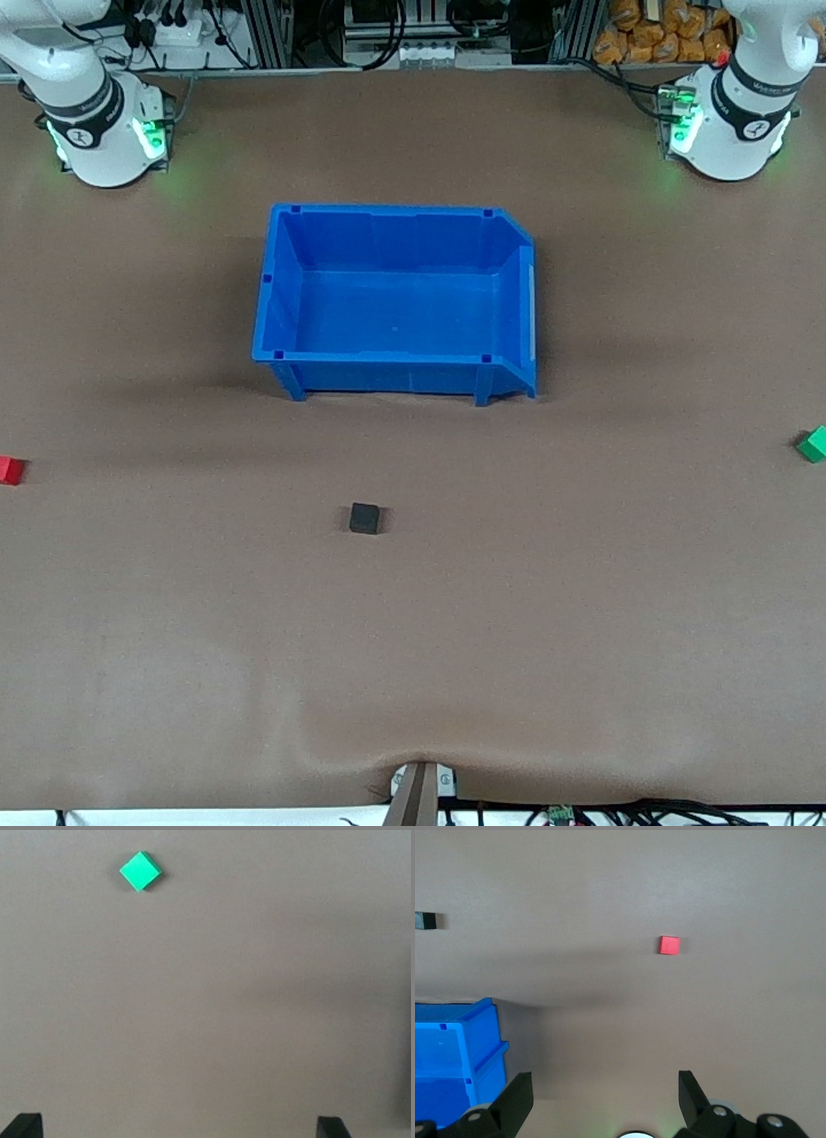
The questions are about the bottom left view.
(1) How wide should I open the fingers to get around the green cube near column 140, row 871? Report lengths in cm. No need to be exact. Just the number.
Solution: 4
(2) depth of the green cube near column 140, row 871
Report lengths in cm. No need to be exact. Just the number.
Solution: 55
